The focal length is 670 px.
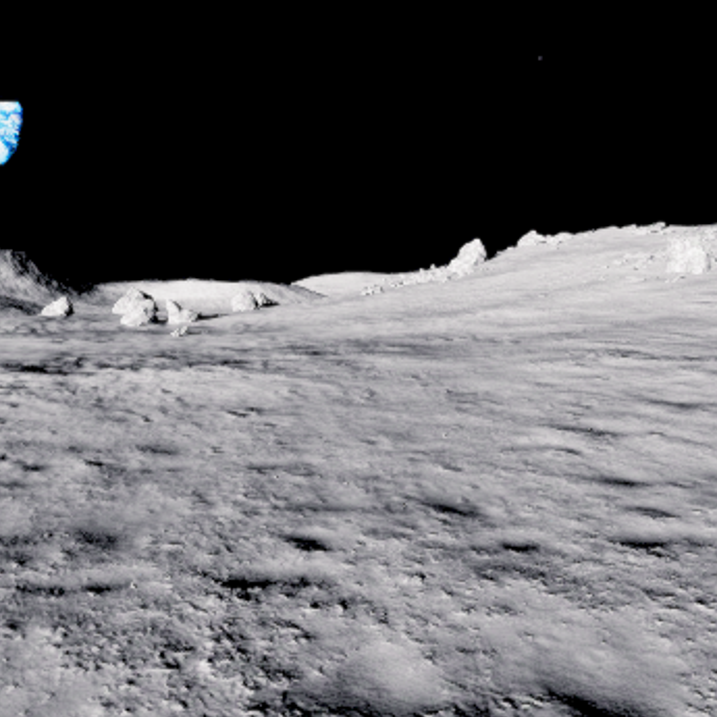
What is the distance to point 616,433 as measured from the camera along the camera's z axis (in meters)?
11.7

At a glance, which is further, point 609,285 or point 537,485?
point 609,285

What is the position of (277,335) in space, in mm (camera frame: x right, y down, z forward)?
(-4474, -1424, 38984)

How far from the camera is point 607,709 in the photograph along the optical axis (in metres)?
4.40

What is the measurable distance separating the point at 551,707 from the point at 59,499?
7.30m

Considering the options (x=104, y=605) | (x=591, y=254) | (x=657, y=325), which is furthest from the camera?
(x=591, y=254)

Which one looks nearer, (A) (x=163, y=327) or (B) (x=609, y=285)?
(B) (x=609, y=285)

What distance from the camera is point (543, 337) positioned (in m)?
27.1

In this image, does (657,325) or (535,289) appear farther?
(535,289)

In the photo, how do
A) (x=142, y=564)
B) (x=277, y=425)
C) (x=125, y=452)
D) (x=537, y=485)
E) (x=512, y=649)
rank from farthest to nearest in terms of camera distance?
1. (x=277, y=425)
2. (x=125, y=452)
3. (x=537, y=485)
4. (x=142, y=564)
5. (x=512, y=649)

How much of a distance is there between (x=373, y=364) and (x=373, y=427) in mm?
9115

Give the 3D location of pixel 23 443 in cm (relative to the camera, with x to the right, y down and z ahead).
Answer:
(-604, 151, 1301)

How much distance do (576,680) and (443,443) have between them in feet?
23.0

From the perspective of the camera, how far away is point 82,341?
42.6m

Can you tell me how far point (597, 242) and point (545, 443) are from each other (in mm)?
50837

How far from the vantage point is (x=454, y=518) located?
8088mm

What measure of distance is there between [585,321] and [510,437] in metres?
21.7

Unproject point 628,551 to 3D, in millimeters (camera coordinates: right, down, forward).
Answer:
(2854, 2011, 6883)

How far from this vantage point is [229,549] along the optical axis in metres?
7.50

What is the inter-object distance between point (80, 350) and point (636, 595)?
33392mm

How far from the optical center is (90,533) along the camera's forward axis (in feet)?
26.9

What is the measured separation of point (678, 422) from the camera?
12.2 m

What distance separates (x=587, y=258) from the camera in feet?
169
